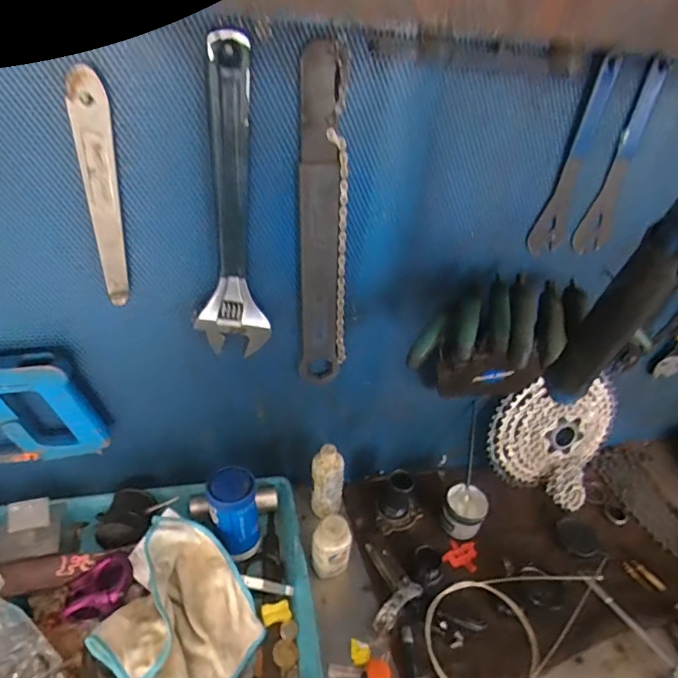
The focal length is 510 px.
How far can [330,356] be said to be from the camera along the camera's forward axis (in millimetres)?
588

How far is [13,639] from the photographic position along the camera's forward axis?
0.50 m

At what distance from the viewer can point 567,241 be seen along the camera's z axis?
564 mm

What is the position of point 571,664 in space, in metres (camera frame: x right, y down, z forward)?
(0.257, 0.360, 0.567)

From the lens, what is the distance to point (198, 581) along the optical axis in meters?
0.55

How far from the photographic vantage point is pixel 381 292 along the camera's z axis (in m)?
0.56

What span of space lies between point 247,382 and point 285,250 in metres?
0.17

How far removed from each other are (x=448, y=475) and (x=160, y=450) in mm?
410

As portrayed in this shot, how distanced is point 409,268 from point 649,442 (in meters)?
0.61

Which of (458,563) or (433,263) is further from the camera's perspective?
(458,563)

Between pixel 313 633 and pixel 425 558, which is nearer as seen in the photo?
pixel 313 633

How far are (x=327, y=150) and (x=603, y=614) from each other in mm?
613

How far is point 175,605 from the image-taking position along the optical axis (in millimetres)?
525

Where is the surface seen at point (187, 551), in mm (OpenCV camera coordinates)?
(-166, 232, 561)

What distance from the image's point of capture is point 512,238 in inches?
21.81

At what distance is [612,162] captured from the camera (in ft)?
1.72

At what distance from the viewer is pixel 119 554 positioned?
1.839ft

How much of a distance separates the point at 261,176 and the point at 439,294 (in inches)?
9.18

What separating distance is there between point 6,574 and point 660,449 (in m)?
0.94

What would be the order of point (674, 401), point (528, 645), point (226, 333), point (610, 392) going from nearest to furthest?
point (226, 333), point (528, 645), point (610, 392), point (674, 401)

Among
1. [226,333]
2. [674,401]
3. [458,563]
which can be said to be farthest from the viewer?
[674,401]

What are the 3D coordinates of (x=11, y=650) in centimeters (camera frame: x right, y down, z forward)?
(-31.5, 30.0, 49.5)

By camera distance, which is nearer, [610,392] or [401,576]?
[401,576]
